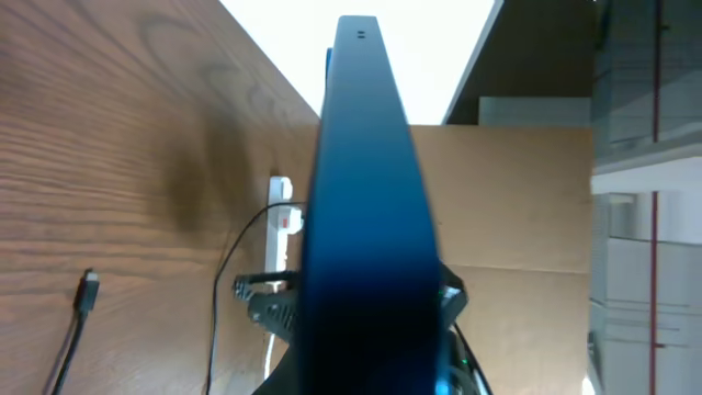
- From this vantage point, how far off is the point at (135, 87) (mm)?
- 331 millimetres.
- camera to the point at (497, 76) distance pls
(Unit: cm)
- 102 centimetres.
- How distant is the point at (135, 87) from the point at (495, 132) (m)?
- 0.92 metres.
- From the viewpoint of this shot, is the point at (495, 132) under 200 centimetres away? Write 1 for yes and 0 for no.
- 1
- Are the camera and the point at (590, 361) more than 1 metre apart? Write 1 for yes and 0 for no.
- 1
